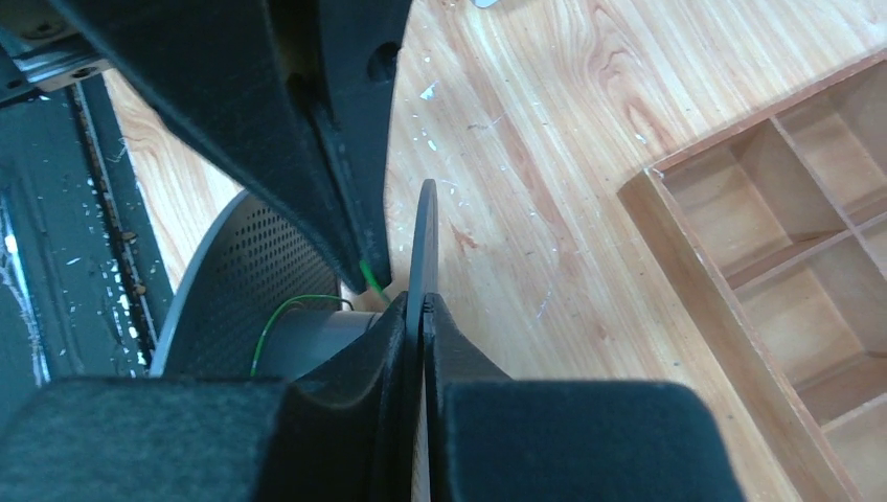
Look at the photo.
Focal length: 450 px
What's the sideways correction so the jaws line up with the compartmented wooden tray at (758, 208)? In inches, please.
Just about 9 inches to the right.
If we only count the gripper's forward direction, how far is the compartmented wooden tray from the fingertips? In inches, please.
6 inches along the approach axis.
